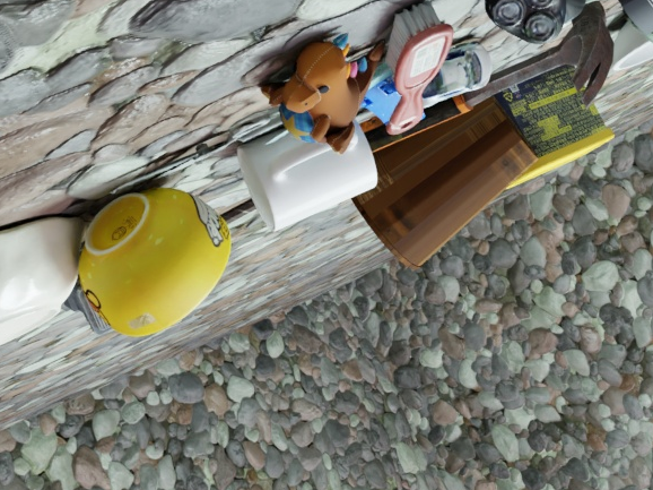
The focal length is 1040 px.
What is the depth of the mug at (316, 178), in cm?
82.4
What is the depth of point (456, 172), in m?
0.992
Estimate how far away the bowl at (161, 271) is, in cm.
79.0
